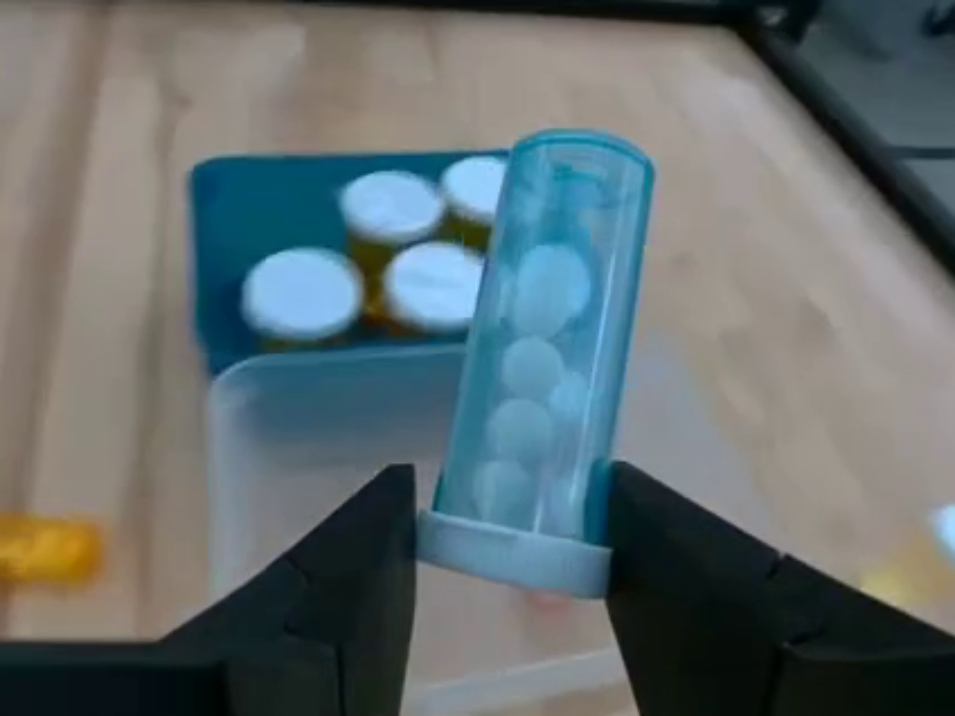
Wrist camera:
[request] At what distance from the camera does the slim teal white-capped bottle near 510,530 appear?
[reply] 9.0 cm
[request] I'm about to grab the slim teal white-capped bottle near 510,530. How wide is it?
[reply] 2.2 cm
